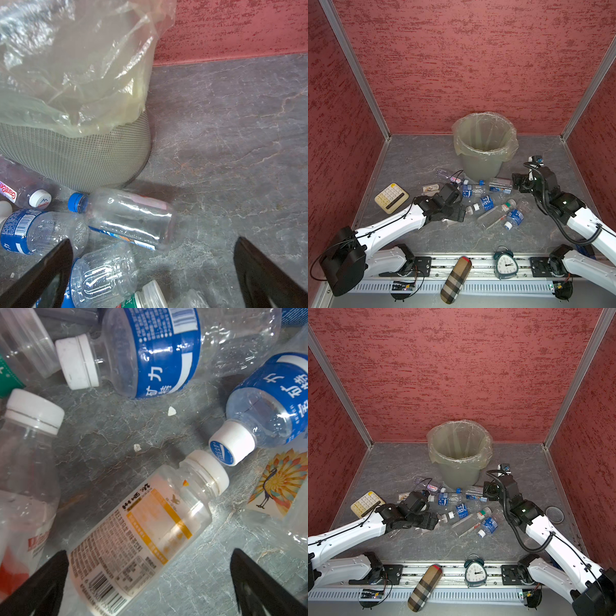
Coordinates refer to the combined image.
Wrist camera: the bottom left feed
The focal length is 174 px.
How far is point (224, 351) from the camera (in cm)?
12.7
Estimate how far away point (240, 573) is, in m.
0.09
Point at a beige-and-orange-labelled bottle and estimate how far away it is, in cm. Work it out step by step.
Pixel: (144, 521)
Opposite edges: (80, 596), (216, 460)
Apparent size = sqrt((216 - 80)^2 + (596 - 460)^2) = 192 px
Physical size: about 12.4 cm
Depth = focal length * physical size / apparent size = 174 * 12.4 / 192 = 11.2 cm
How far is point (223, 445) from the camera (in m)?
0.14
